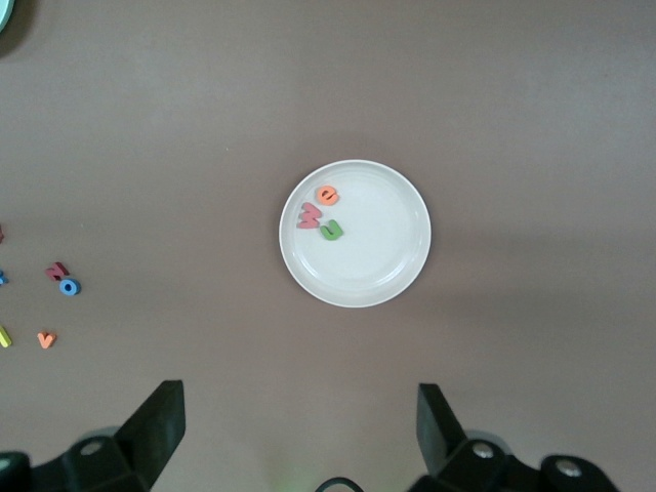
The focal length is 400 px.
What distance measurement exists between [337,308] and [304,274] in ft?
0.236

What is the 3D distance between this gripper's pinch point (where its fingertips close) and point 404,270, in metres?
0.393

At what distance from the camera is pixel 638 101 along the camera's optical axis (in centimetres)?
48.5

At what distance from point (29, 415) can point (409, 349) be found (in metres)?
0.628

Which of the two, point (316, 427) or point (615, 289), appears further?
point (316, 427)

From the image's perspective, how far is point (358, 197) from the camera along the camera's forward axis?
52.6 centimetres

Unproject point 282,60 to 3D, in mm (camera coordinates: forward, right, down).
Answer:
(493, -60, -233)

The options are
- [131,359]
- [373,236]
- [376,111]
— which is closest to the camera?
[376,111]

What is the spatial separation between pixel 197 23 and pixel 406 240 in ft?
1.252

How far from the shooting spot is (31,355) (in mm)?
618

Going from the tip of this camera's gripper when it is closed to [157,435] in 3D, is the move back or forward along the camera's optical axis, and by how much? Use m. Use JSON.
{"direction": "back", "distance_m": 0.038}

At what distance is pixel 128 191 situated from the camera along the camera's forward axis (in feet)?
1.786

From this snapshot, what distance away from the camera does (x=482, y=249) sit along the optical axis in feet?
1.771

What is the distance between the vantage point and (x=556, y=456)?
0.100 meters

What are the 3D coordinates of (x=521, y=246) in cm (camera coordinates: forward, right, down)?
(53.6, 25.9, -0.1)

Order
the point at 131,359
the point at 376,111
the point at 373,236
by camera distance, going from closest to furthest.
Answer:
the point at 376,111 < the point at 373,236 < the point at 131,359

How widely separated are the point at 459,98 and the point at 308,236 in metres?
0.262

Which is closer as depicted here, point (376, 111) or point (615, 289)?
point (376, 111)

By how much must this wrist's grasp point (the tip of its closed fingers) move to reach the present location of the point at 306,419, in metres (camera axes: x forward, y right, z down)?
(0.458, -0.026, 0.211)

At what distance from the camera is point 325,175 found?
0.512m

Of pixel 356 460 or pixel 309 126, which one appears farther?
pixel 356 460

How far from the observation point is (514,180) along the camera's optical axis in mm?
515

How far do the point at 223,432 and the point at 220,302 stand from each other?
224mm

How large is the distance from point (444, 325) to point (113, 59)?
0.569 m

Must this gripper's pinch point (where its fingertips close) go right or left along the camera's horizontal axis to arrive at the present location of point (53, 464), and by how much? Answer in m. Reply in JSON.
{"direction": "left", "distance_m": 0.063}

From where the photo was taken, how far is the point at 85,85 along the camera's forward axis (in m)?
0.512

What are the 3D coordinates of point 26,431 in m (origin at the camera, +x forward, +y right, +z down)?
(0.654, -0.506, 0.305)
